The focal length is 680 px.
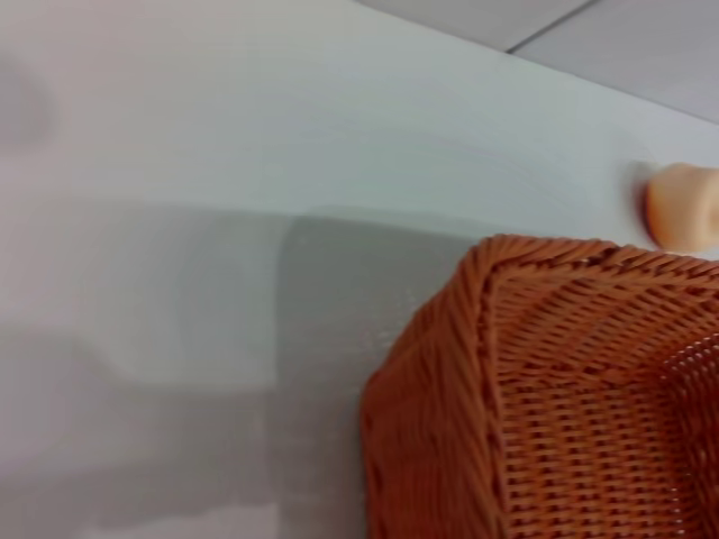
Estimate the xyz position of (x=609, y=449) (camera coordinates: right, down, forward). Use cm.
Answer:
(12.6, 8.7, 33.7)

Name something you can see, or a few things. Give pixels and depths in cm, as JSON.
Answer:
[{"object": "pastry", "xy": [681, 206], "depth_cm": 42.8}]

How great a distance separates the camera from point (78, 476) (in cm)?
21.2

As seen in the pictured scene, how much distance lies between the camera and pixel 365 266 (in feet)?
0.987

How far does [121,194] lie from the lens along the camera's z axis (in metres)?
0.242

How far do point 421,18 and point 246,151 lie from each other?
13.9cm

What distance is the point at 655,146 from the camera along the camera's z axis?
0.487 m

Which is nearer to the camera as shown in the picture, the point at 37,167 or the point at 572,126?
the point at 37,167

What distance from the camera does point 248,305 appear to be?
0.858 feet

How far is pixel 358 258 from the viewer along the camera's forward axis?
11.81 inches

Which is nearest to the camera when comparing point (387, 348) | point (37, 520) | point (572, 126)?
point (37, 520)

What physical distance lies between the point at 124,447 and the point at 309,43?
193 mm

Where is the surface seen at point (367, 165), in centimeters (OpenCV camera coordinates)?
(0.7, -5.0, 31.7)

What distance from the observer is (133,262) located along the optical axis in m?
0.239

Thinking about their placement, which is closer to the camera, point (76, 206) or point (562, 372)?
point (76, 206)

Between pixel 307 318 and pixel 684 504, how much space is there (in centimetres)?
22.3

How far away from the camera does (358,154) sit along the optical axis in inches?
12.41

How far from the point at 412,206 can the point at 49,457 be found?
191 mm
